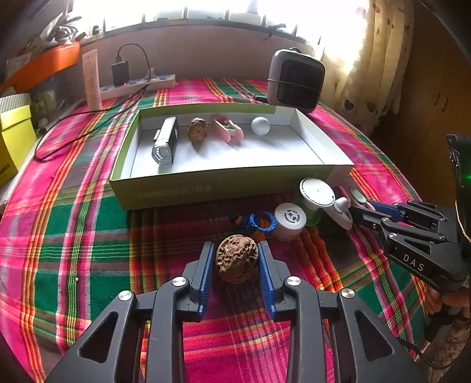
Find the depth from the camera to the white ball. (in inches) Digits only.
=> 9.1
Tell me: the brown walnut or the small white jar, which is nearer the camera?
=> brown walnut
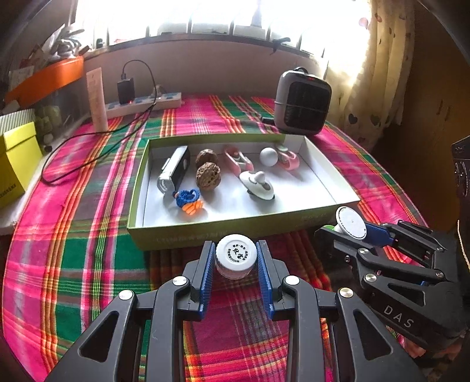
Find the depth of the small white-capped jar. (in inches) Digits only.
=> 4.4
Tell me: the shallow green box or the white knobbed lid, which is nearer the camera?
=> shallow green box
